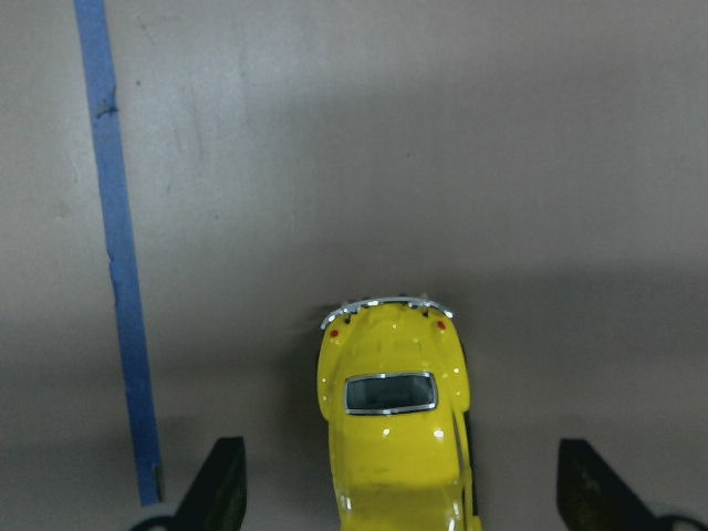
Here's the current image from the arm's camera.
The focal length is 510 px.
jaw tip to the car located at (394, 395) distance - 28 millimeters.
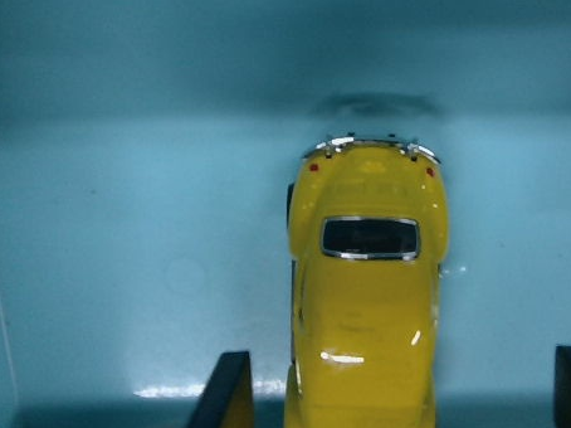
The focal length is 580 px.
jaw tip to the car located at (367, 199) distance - 50 millimeters.
